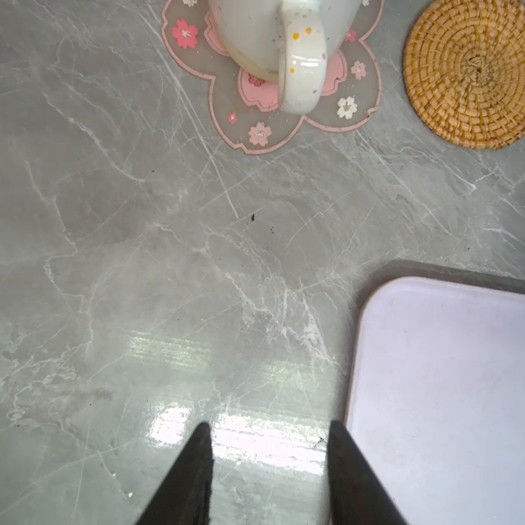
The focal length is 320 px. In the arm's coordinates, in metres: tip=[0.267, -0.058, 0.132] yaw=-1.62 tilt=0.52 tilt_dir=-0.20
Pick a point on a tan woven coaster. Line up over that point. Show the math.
Tan woven coaster: pixel (479, 59)
Spot straight below the gripper: (257, 348)
Gap right in the picture: about 0.156 m
Gap up in the picture: about 0.188 m
Picture right, in the arm's axes = (cos(yaw), sin(yaw)) = (cos(-1.62), sin(-1.62)) = (-0.049, -0.999)
Picture up, in the arm's axes = (-sin(yaw), cos(yaw)) = (0.999, -0.049)
Move = gap right * picture right + gap up * picture up = 0.156 * (-0.049, -0.999) + 0.188 * (0.999, -0.049) = (0.180, -0.165) m
Goal = tip + move = (0.267, -0.058) + (0.180, -0.165) = (0.447, -0.223) m
Length of the move = sqrt(0.180^2 + (-0.165)^2) = 0.244 m
Lined up already (within 0.02 m)? 0.244 >= 0.02, so no
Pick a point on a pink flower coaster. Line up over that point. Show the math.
Pink flower coaster: pixel (254, 126)
Spot straight below the gripper: (257, 348)
Gap right in the picture: about -0.002 m
Gap up in the picture: about 0.140 m
Picture right, in the arm's axes = (cos(yaw), sin(yaw)) = (cos(-1.62), sin(-1.62)) = (-0.049, -0.999)
Picture up, in the arm's axes = (-sin(yaw), cos(yaw)) = (0.999, -0.049)
Move = gap right * picture right + gap up * picture up = -0.002 * (-0.049, -0.999) + 0.140 * (0.999, -0.049) = (0.140, -0.005) m
Goal = tip + move = (0.267, -0.058) + (0.140, -0.005) = (0.407, -0.063) m
Length of the move = sqrt(0.140^2 + (-0.005)^2) = 0.140 m
Lined up already (within 0.02 m)? 0.140 >= 0.02, so no
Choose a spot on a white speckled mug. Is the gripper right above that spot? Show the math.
White speckled mug: pixel (283, 22)
Spot straight below the gripper: (257, 348)
Gap right in the picture: about 0.008 m
Gap up in the picture: about 0.145 m
Picture right, in the arm's axes = (cos(yaw), sin(yaw)) = (cos(-1.62), sin(-1.62)) = (-0.049, -0.999)
Picture up, in the arm's axes = (-sin(yaw), cos(yaw)) = (0.999, -0.049)
Move = gap right * picture right + gap up * picture up = 0.008 * (-0.049, -0.999) + 0.145 * (0.999, -0.049) = (0.144, -0.015) m
Goal = tip + move = (0.267, -0.058) + (0.144, -0.015) = (0.411, -0.073) m
Length of the move = sqrt(0.144^2 + (-0.015)^2) = 0.145 m
Lined up (within 0.02 m)? 0.145 >= 0.02, so no
